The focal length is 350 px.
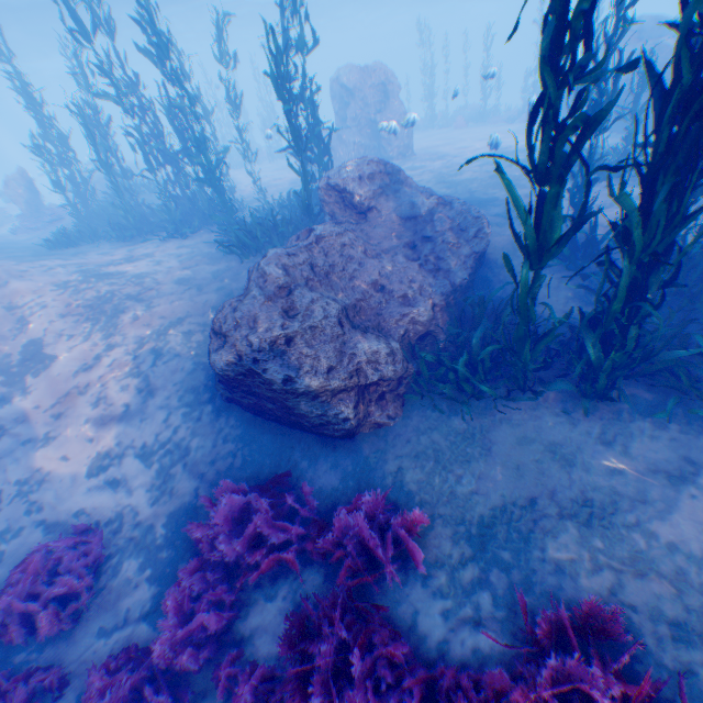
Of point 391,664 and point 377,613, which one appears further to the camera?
point 377,613

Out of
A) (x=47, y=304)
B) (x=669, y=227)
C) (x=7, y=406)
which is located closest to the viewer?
(x=669, y=227)

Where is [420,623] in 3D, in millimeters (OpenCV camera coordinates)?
(706, 2796, 3615)

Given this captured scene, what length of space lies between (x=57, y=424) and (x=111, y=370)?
1295mm

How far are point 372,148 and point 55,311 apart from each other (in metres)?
16.9

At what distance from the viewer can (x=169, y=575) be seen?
509 cm

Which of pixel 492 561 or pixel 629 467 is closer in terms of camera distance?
pixel 492 561

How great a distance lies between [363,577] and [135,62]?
229 feet

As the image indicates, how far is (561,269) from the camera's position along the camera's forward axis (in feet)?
23.4

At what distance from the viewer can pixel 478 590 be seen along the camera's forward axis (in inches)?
146

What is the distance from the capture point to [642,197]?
12.1 feet

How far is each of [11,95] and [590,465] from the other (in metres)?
85.6

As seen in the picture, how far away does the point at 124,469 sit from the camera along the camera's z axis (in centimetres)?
613

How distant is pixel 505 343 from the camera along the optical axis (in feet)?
17.3

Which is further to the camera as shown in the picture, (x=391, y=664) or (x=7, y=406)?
(x=7, y=406)

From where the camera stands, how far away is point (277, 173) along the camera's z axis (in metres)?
23.6

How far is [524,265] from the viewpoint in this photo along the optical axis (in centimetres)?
429

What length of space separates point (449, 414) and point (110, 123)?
16.2m

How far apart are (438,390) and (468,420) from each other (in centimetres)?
77

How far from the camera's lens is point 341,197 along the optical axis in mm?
8039

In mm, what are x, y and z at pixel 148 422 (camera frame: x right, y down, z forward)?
(-3784, 1323, 6562)

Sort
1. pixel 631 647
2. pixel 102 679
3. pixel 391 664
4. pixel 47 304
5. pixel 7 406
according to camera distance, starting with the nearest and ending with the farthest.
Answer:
pixel 631 647, pixel 391 664, pixel 102 679, pixel 7 406, pixel 47 304

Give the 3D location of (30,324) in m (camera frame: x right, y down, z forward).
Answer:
(-7.41, -0.62, 8.11)
